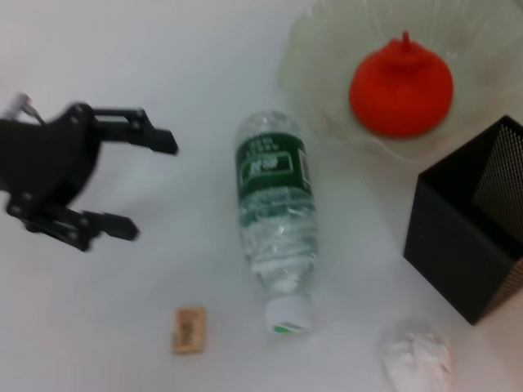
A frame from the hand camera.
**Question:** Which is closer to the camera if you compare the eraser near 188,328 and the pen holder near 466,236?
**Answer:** The pen holder.

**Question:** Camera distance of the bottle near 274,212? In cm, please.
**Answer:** 35.5 centimeters from the camera.

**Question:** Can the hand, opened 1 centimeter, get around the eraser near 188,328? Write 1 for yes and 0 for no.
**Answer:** 0

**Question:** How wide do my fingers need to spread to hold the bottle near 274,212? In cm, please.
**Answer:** I'd put it at 5.8 centimeters.

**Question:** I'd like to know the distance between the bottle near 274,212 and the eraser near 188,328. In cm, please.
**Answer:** Close to 10.9 centimeters.

